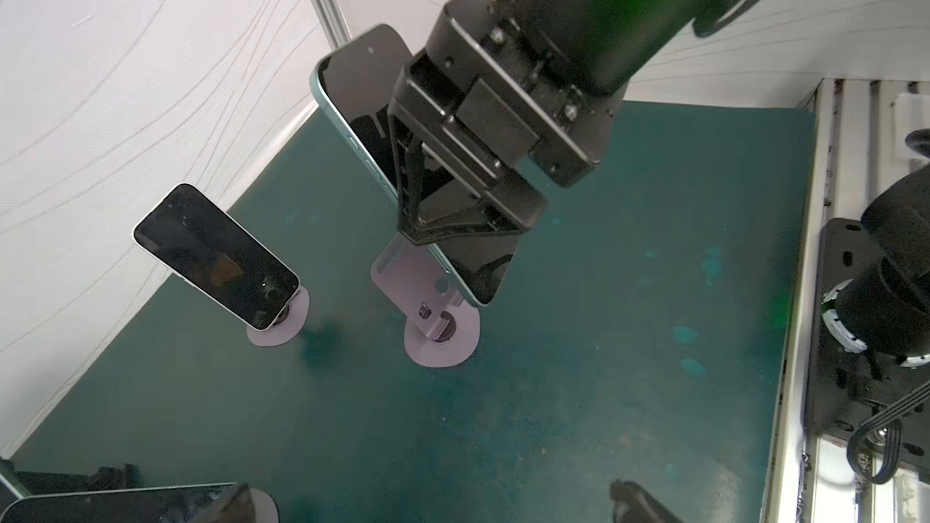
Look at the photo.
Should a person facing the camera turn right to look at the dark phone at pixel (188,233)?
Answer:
yes
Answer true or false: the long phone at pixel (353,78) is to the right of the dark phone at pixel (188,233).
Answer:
true
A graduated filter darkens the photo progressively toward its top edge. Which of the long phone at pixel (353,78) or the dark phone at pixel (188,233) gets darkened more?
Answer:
the long phone
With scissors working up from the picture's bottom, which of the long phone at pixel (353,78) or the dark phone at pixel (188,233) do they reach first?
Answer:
the dark phone
